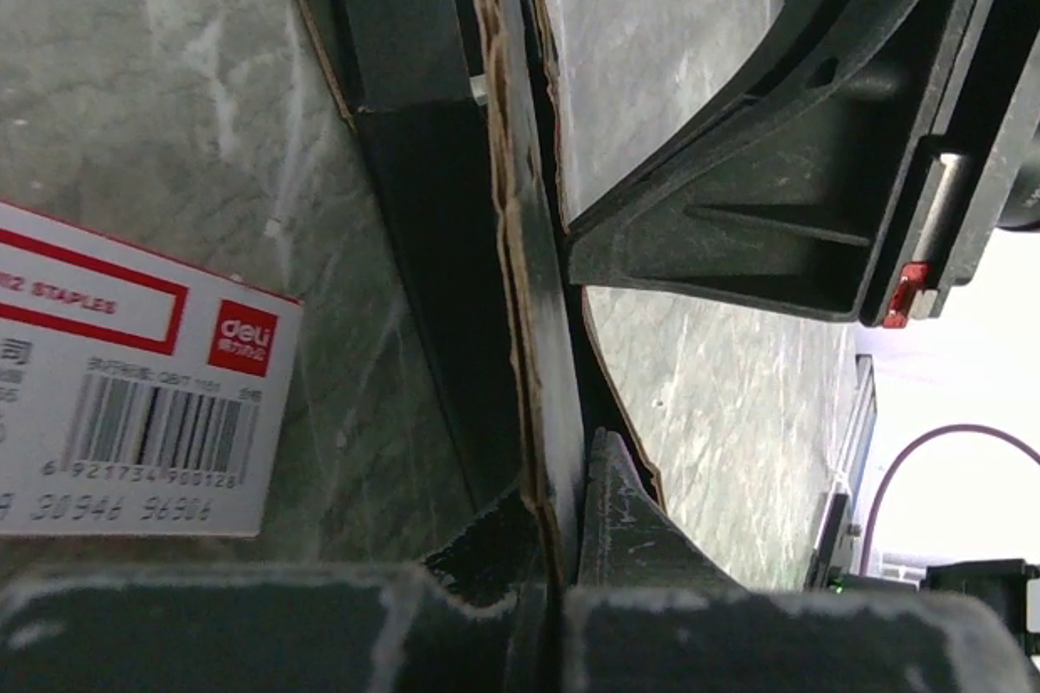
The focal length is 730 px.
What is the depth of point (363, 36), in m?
0.14
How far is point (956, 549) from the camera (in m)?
0.82
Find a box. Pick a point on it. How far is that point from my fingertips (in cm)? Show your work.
Where the fingertips would meet: pixel (590, 442), depth ≈ 14.9 cm
Box: pixel (101, 359), depth ≈ 9.2 cm
Forward = object depth - fingertip depth = 9.2 - 14.9 = -5.7 cm
Right of the fingertips ≈ -6.0 cm
Down from the fingertips ≈ -1.7 cm
Distance = sqrt(forward^2 + right^2 + down^2) = sqrt((-5.7)^2 + (-6.0)^2 + (-1.7)^2) = 8.4 cm
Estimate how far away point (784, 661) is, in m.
0.03
